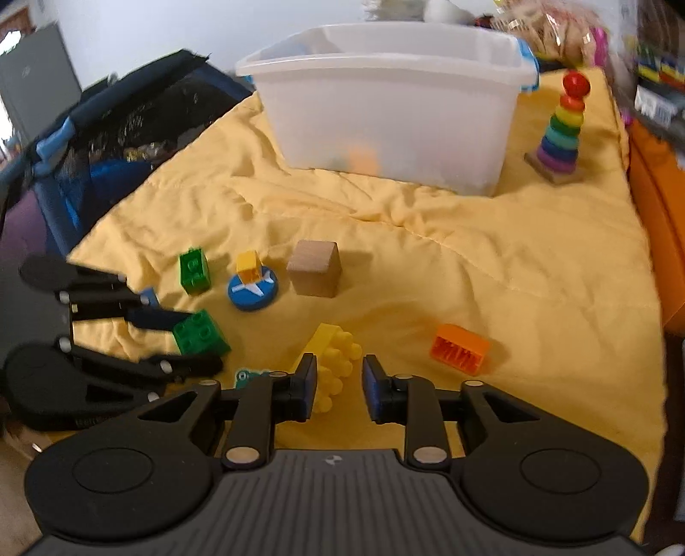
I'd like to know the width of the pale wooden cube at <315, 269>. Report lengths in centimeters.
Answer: 3.8
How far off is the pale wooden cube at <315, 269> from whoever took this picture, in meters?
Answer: 0.207
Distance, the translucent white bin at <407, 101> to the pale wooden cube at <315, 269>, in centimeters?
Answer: 15.4
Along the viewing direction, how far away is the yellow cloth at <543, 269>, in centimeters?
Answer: 20.4
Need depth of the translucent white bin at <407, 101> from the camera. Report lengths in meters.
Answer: 0.219
